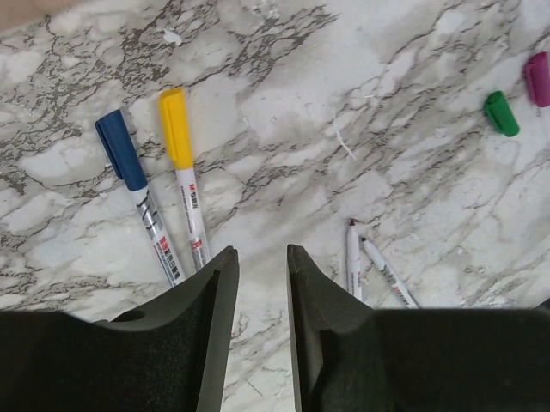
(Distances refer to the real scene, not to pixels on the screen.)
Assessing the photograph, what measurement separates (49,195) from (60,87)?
5.6 cm

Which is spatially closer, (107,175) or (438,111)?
(107,175)

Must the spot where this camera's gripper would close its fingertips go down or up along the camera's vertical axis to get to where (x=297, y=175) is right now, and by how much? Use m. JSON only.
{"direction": "up", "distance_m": 0.041}

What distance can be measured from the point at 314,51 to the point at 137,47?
0.312ft

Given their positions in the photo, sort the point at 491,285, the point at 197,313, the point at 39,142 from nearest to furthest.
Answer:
the point at 197,313, the point at 39,142, the point at 491,285

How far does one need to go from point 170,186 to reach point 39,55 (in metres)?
0.09

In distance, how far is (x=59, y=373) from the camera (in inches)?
1.27

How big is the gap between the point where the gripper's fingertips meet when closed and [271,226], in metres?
0.08

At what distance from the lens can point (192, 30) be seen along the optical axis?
16.9cm

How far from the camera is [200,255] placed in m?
0.21

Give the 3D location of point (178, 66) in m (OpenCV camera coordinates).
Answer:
(-0.052, -0.075, 0.173)

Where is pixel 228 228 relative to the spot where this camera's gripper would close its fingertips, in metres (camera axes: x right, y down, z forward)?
(-0.025, -0.007, 0.070)

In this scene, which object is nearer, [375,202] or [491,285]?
[375,202]

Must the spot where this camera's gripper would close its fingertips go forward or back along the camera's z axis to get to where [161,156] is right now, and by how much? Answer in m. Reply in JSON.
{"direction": "forward", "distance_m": 0.039}

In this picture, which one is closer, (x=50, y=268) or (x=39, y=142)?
(x=39, y=142)

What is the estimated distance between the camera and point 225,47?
177 mm

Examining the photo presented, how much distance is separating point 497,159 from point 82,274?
31.9 cm

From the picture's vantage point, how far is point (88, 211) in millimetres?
186

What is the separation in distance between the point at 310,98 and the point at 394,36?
0.214ft

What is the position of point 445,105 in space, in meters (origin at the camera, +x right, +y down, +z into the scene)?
(0.120, -0.075, 0.239)

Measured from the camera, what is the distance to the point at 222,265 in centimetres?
11.5

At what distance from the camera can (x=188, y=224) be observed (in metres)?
0.20

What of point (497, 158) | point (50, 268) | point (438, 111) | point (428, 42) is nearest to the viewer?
point (50, 268)

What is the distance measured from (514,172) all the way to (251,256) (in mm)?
240

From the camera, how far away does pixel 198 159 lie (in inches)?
7.69

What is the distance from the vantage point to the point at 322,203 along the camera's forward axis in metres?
0.24

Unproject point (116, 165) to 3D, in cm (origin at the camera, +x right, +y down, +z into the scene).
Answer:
(-8.5, -2.4, 17.7)
